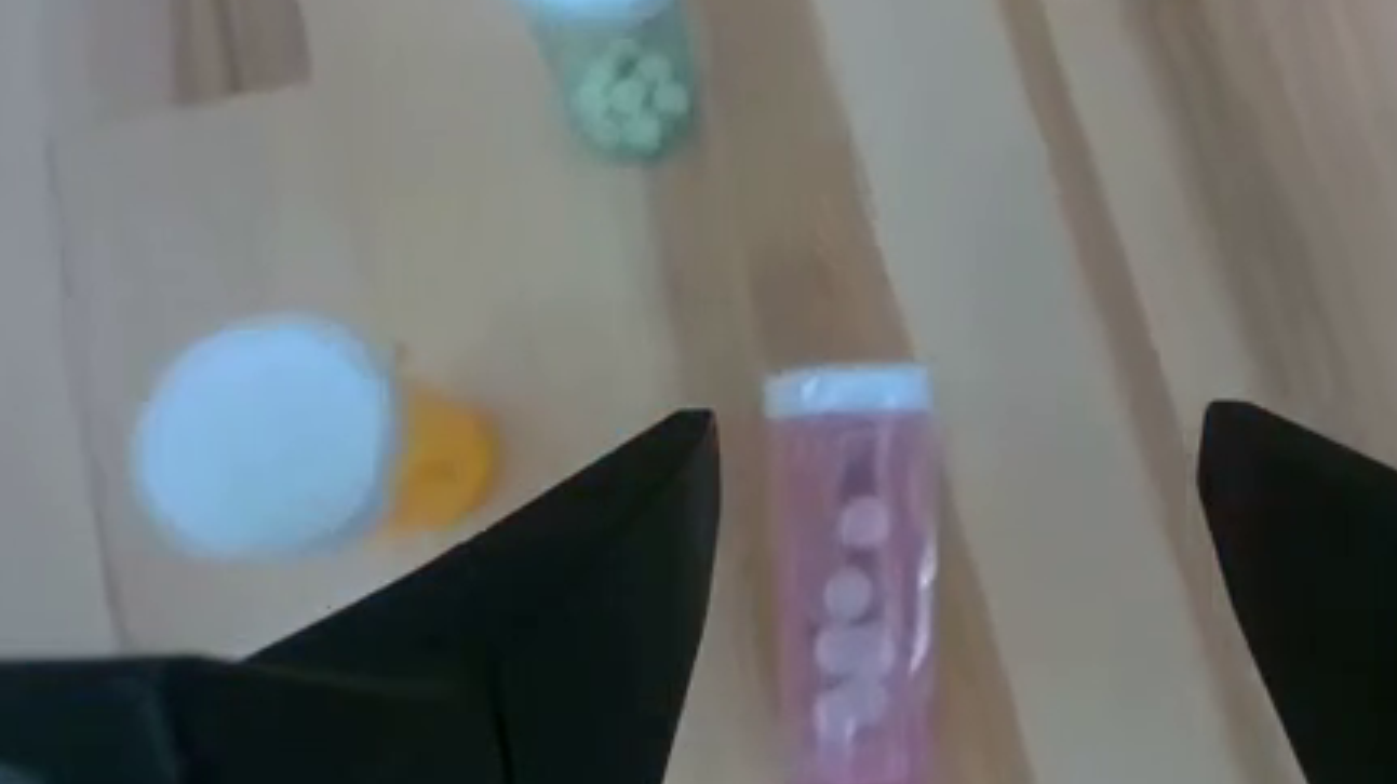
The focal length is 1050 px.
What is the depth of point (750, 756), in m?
0.168
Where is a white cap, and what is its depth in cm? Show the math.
Location: (270, 432)
Opposite edges: (134, 437), (397, 437)
Span in the image = 397 - 134 = 263 px
Actual span ≈ 2.7 cm
Depth = focal length × actual span / span in the image = 1050 × 2.7 / 263 = 10.8 cm
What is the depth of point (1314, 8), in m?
0.212
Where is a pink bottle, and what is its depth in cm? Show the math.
Location: (854, 426)
Opposite edges: (779, 579), (931, 579)
Span in the image = 931 - 779 = 152 px
Actual span ≈ 2.6 cm
Depth = focal length × actual span / span in the image = 1050 × 2.6 / 152 = 18.0 cm
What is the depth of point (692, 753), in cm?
16.7
